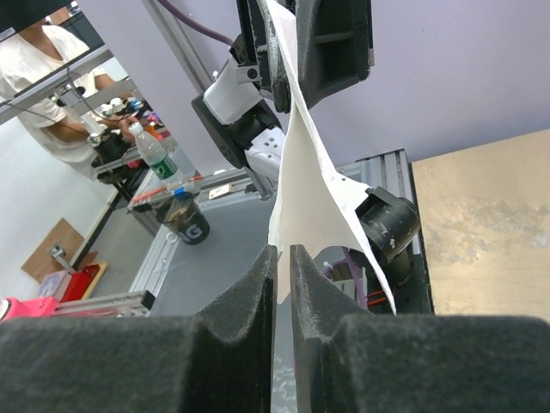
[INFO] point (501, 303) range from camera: 45 centimetres
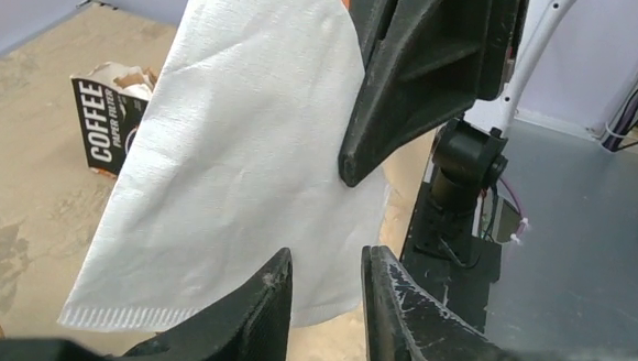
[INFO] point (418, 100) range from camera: 17 centimetres
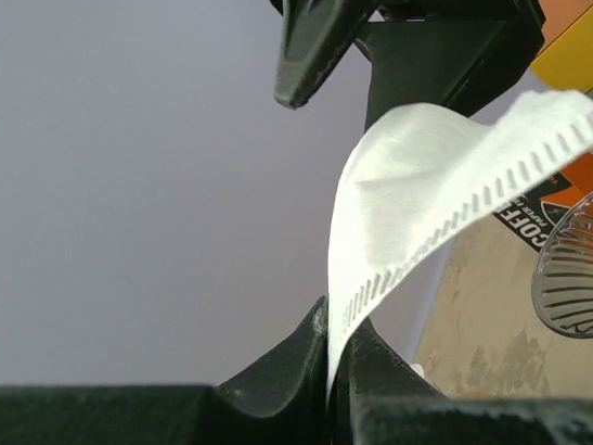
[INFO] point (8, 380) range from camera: 65 centimetres
